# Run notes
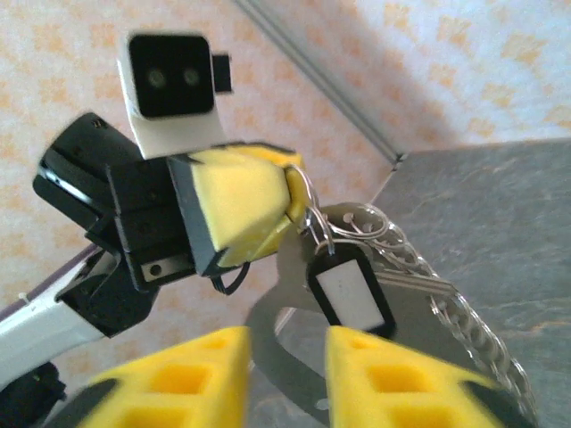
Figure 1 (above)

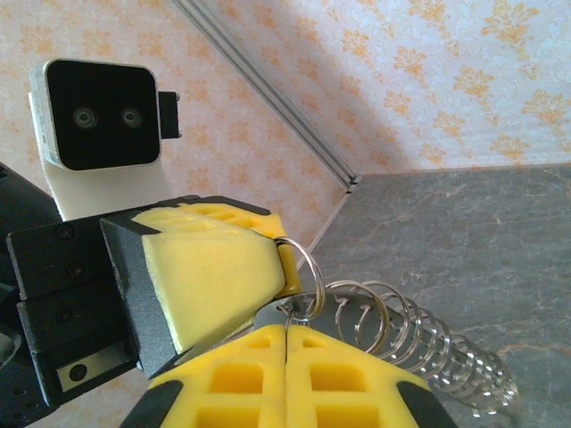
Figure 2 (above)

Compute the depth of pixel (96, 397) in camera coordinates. 0.696 m
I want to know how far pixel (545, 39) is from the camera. 0.378 m
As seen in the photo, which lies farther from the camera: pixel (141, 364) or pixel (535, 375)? pixel (535, 375)
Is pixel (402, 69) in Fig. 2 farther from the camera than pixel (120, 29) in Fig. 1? nope
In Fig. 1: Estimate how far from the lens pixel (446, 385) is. 0.062 m
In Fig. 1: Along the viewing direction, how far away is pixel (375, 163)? 0.908 m
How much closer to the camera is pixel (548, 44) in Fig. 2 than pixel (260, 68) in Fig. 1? 0.401 m
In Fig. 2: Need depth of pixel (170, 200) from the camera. 0.152 m
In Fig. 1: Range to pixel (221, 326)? 0.833 m
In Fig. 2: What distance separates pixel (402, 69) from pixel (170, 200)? 0.494 m
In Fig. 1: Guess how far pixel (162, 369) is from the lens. 0.070 m
